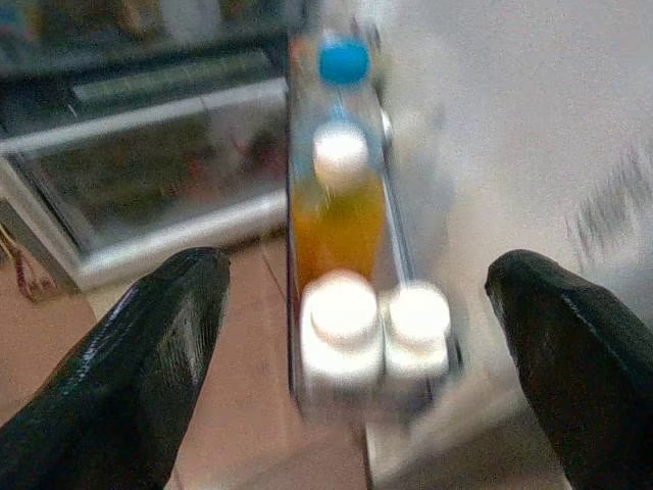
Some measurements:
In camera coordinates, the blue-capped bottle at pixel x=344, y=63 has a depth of twenty-three centimetres.
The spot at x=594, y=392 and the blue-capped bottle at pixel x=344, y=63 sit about twenty-one centimetres from each other.
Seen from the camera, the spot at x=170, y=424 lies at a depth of seven centimetres.
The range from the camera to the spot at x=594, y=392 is seven centimetres.
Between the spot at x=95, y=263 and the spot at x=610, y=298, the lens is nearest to the spot at x=610, y=298.
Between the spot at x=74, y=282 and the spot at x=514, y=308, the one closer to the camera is the spot at x=514, y=308.
